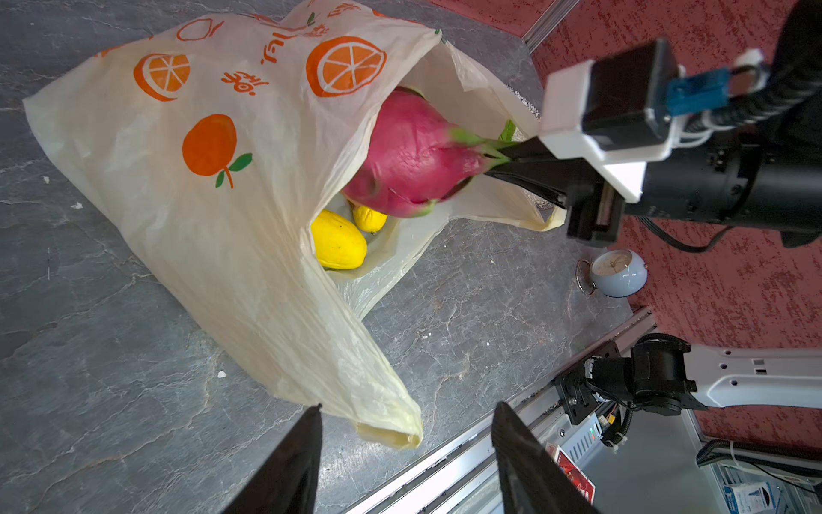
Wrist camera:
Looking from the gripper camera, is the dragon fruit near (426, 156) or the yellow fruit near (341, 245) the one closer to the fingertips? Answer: dragon fruit
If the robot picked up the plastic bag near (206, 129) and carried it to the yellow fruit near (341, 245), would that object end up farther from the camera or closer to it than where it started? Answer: farther
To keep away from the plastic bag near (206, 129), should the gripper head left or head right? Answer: right
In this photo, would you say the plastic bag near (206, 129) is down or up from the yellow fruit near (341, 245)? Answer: up
